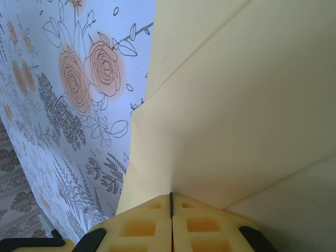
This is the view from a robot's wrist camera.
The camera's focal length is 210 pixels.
Checking: how far is the spot at pixel (123, 230) from my camera right now (m)? Leave out the unit.

0.063

From where this photo was taken, how far away is the paper at (236, 105) (m)? Leave out the unit.

0.057

Between the spot at pixel (148, 227) and the paper at (236, 105), what's the distance (m)? Leave out the unit.

0.050

How far back from the lens is the spot at pixel (146, 102) (m)? Leave out the unit.

0.085

